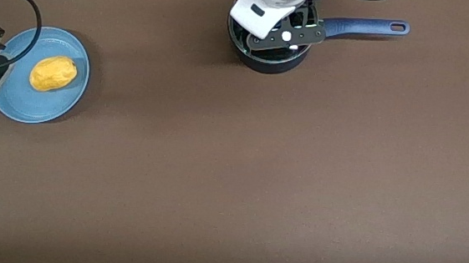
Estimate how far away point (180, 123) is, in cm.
106.7
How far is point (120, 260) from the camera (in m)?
0.988
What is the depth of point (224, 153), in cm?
104.9
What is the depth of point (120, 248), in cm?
99.4
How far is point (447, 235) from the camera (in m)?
1.001
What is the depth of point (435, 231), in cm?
100.3
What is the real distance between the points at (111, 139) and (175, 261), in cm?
26.1
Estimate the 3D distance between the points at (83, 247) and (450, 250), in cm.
66.9
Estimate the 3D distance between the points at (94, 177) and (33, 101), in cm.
20.2
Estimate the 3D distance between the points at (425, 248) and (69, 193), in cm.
66.6
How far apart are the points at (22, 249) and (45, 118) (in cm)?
24.2
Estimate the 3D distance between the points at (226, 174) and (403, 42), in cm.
44.8
